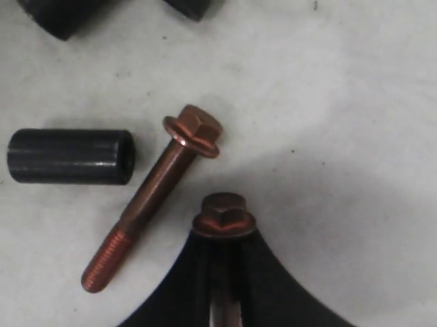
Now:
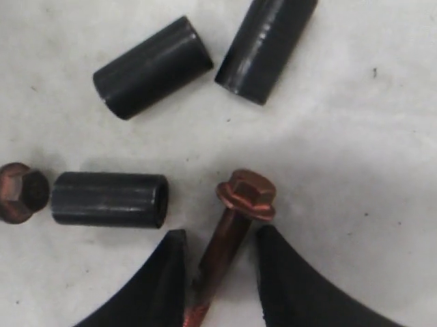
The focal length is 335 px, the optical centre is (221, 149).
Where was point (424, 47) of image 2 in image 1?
out of view
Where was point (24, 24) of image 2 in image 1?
out of view
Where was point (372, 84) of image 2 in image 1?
[312, 16]
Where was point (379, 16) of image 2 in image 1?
out of view
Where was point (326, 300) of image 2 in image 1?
on the gripper
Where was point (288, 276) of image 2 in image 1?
on the gripper
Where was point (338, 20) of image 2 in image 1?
out of view
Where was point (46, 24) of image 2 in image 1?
out of view
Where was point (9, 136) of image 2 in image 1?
out of view
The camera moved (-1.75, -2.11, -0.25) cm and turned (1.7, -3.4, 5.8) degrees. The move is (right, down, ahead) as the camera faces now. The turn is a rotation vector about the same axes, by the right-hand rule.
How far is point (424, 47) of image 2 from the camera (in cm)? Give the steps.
In image 1: out of view, so can't triangulate
Depth by eye: about 10.5 cm
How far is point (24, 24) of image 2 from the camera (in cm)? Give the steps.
In image 1: out of view, so can't triangulate
Depth by eye: about 10.8 cm
